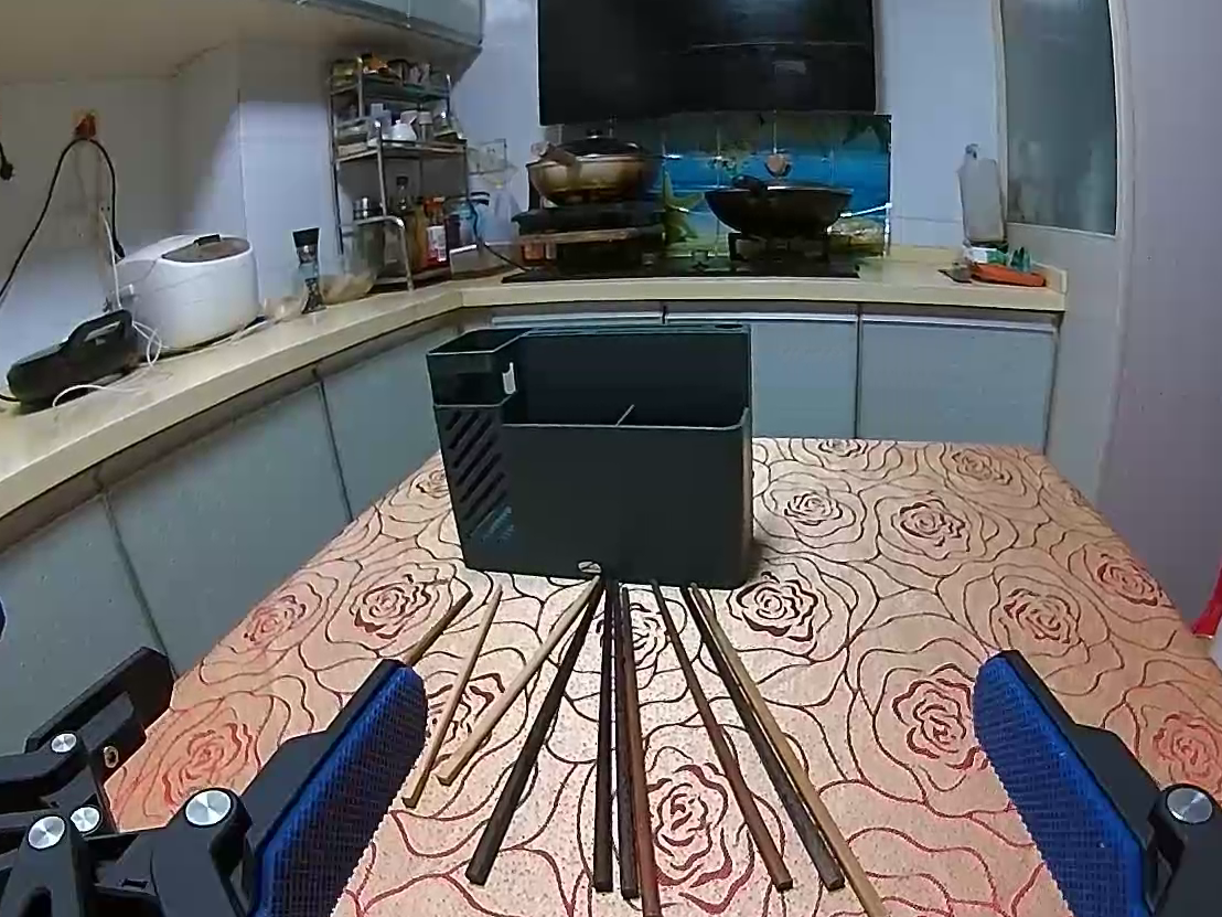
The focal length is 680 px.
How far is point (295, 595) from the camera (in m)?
0.443
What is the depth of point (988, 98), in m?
1.429
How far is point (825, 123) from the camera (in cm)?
154.5
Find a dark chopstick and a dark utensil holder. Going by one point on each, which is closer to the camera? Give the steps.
Dark chopstick: at (715, 731), depth ≈ 31.9 cm
Dark utensil holder: at (586, 447), depth ≈ 42.2 cm
Compare the depths: 31.9 < 42.2
Answer: dark chopstick
